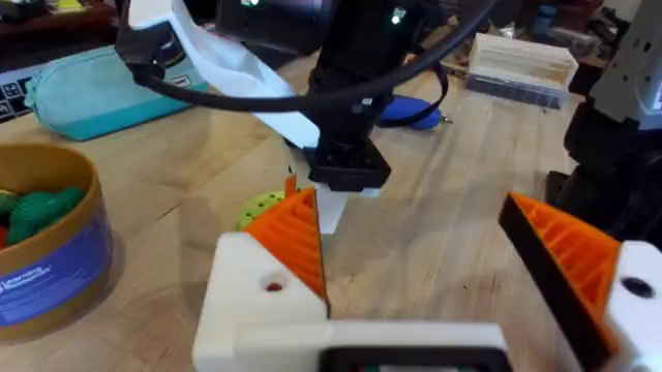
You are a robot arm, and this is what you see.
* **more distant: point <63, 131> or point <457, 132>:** point <457, 132>
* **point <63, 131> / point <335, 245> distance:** 38.6 cm
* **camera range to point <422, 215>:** 44.9 cm
